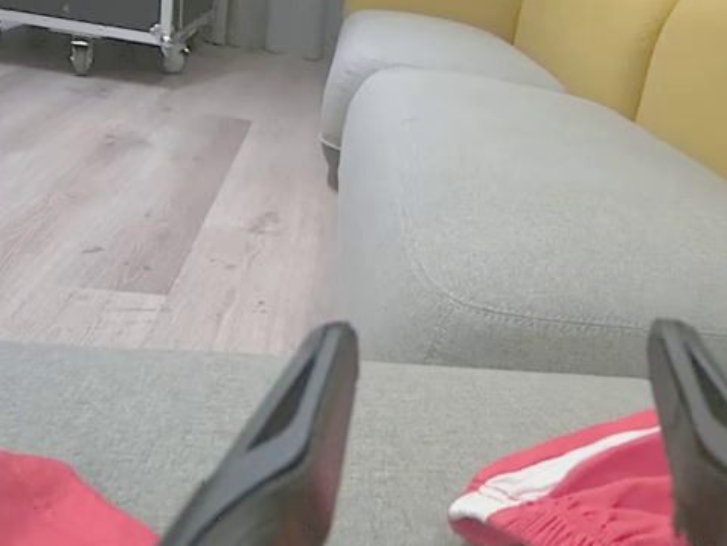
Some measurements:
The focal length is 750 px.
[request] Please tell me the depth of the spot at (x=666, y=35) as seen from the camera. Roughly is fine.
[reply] Roughly 5 ft.
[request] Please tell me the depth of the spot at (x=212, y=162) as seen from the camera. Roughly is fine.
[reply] Roughly 6 ft.
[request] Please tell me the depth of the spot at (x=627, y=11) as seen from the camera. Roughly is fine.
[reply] Roughly 5 ft.
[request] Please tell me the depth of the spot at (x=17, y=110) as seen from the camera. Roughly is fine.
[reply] Roughly 7 ft.
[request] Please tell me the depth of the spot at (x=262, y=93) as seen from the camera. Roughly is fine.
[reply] Roughly 9 ft.
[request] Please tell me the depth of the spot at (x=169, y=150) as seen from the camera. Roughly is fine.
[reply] Roughly 6 ft.
